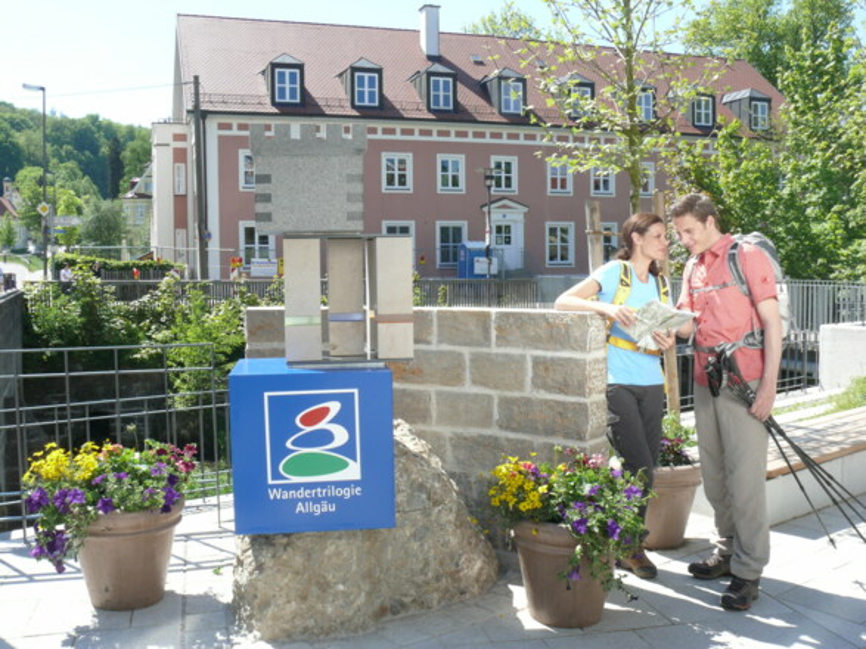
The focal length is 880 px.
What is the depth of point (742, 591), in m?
3.721
